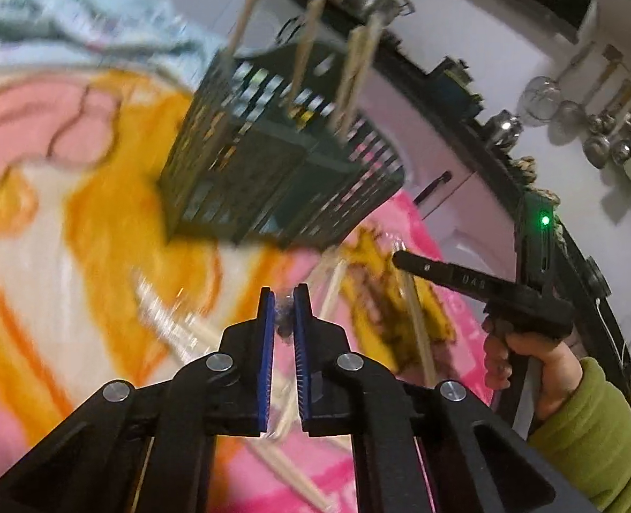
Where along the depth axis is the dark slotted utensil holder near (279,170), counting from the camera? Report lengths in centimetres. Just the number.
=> 21.1
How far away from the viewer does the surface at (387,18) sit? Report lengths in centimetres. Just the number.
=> 102.5
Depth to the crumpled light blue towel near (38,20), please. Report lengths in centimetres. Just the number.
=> 19.2
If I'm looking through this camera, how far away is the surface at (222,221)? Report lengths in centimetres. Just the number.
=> 23.4
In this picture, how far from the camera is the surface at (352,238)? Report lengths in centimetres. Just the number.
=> 38.2
